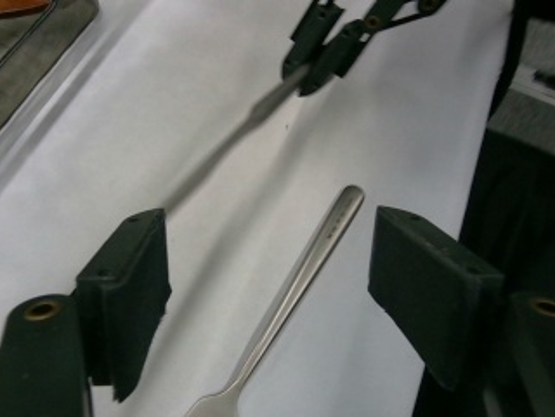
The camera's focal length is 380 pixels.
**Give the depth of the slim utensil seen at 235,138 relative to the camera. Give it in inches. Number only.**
8.9

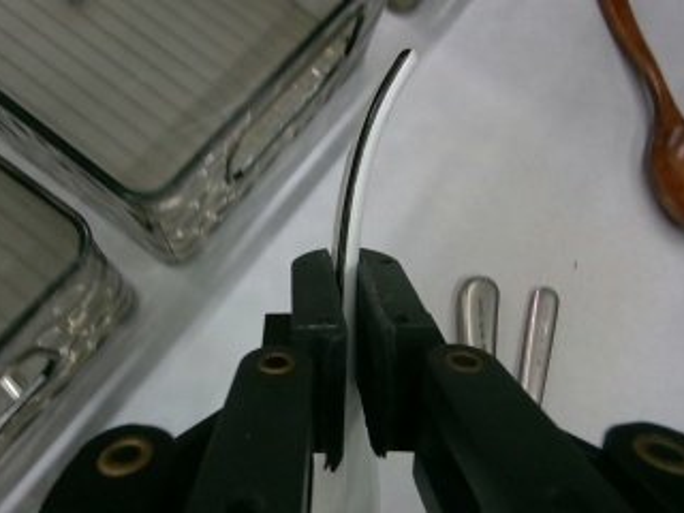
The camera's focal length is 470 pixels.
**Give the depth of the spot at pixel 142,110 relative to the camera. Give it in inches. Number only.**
8.2

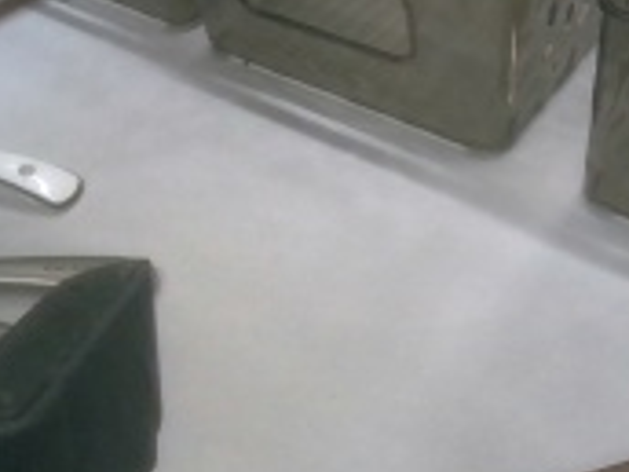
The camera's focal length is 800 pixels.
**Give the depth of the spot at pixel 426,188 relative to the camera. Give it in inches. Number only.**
11.2

